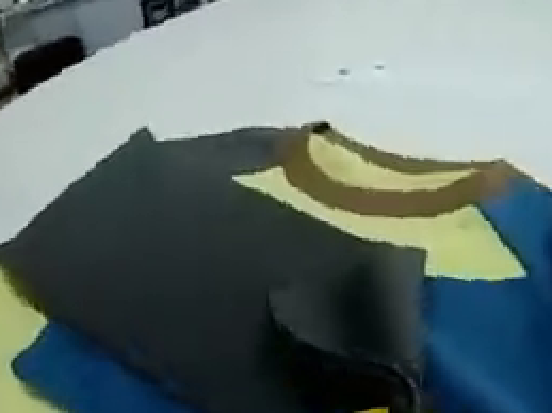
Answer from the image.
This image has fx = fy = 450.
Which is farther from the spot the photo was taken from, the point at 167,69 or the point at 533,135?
the point at 167,69

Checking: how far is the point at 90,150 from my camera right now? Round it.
0.35 m

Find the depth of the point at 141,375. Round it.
0.16 m

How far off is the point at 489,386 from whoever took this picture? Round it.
0.12 m

